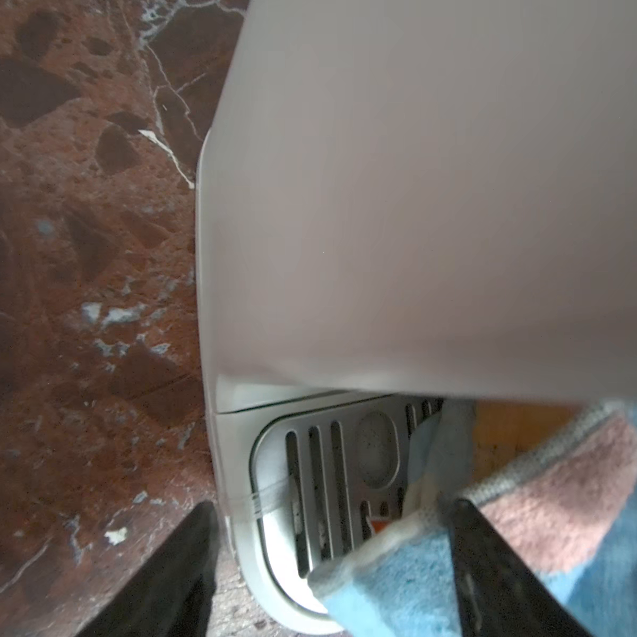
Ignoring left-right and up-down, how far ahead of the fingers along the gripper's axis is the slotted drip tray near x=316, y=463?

3.5 centimeters or so.

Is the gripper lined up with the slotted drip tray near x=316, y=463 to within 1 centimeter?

no

